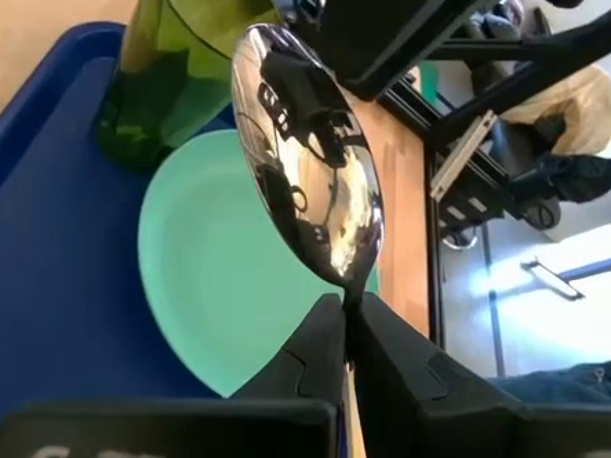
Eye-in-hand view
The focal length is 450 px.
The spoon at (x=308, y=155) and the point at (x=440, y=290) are 54.3 centimeters apart.
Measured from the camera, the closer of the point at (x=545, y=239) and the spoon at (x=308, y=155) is the spoon at (x=308, y=155).
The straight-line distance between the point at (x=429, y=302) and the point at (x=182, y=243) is 34.4 centimeters.
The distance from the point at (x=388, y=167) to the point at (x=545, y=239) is 288.2 centimeters.
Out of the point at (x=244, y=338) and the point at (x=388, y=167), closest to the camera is the point at (x=244, y=338).
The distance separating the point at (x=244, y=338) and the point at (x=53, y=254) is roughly 15.4 centimeters.
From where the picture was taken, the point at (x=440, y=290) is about 59.1 centimeters away.
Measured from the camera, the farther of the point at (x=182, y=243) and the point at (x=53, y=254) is the point at (x=182, y=243).
